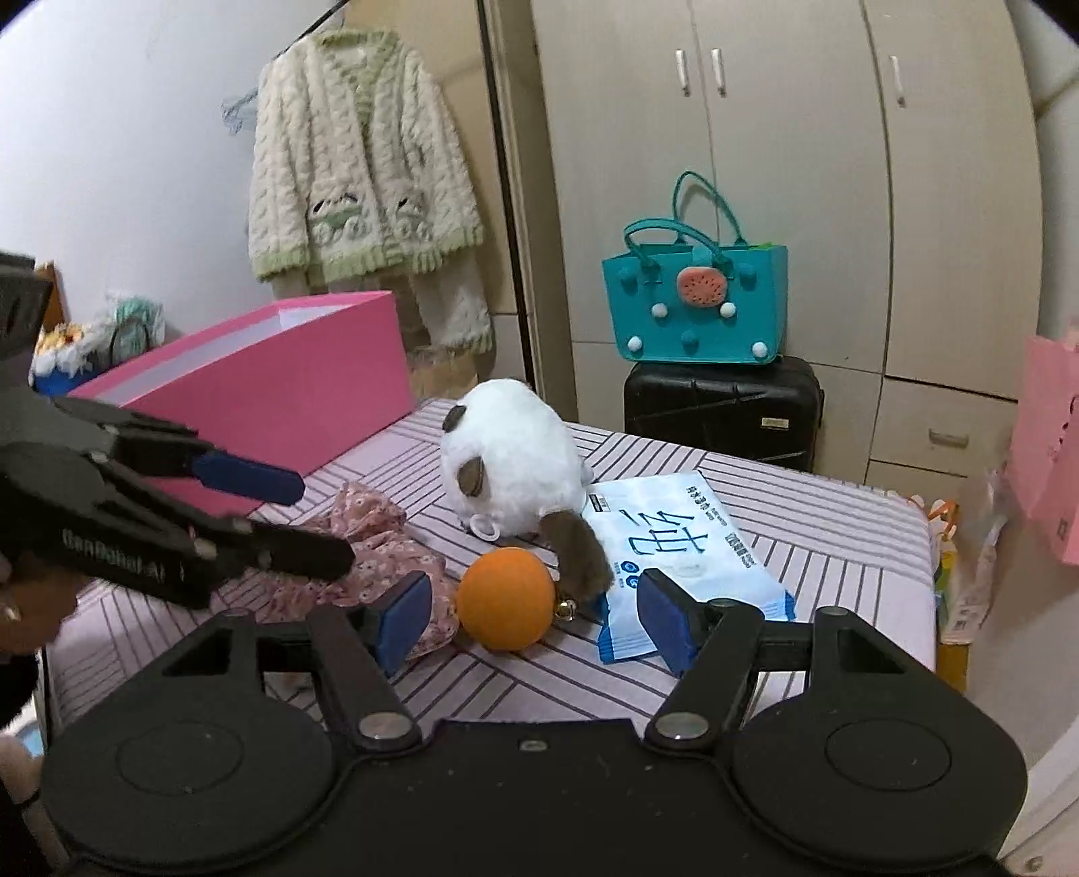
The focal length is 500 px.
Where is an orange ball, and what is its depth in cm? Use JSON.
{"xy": [507, 591], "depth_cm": 18.4}
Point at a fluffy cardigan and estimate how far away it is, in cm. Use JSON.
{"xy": [361, 184], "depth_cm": 94.3}
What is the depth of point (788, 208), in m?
0.759
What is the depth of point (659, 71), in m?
0.733
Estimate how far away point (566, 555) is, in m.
0.208
